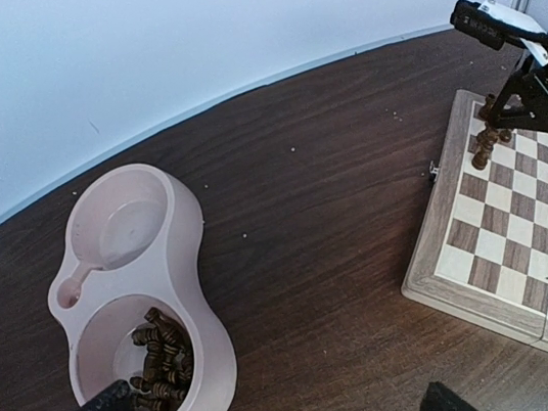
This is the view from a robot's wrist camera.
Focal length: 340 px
- depth reading for the point at (x=178, y=378): 272 millimetres
- camera-to-point at (x=537, y=406) distance: 214 millimetres
- depth order the point at (x=503, y=105) vs the point at (x=32, y=211) - farther: the point at (x=32, y=211)
- Distance (the point at (x=133, y=186), the point at (x=90, y=178)): 123 millimetres
- distance camera to the point at (x=90, y=178): 445 millimetres
